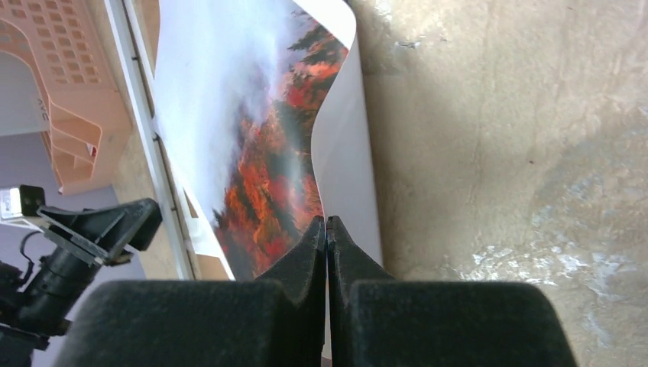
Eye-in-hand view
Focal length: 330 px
[request] From this vantage point, how far off is the spot at pixel (59,196) in cm? Return JSON.
[reply] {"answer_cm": 70.3}
[request] Calculate the distance from the spot at pixel (426,208) to the spot at pixel (220,344). Report lengths in cm. Return JSON.
[reply] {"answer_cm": 16.0}
[request] what is distance of the spot at pixel (30,254) to the camera
Report lengths in cm. Return JSON.
[reply] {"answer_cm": 64.4}
[request] Are the camera and the spot at pixel (225,302) separated by more than 2 cm? Return JSON.
[reply] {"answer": true}
